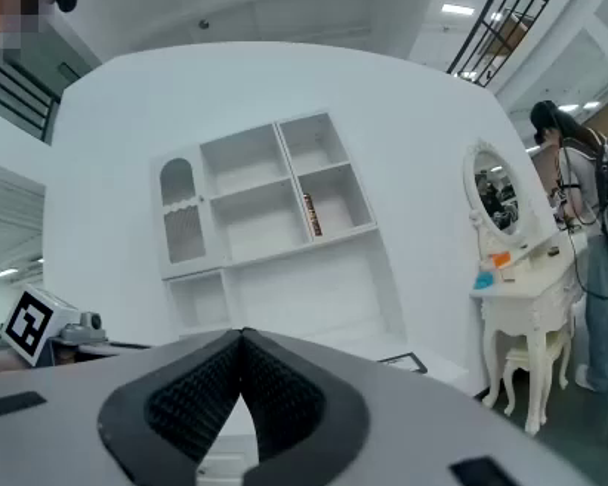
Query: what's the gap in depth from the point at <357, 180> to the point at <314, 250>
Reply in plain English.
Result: How much farther the point at <314, 250> is than the point at <357, 180> from the camera: 0.196m.
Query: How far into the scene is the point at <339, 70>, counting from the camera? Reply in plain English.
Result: Measured from the camera, the point at <339, 70> is 1.398m away.
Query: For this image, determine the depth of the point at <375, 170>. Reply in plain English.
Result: The point at <375, 170> has a depth from the camera of 1.277m.
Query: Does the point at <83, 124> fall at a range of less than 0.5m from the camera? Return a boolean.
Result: False
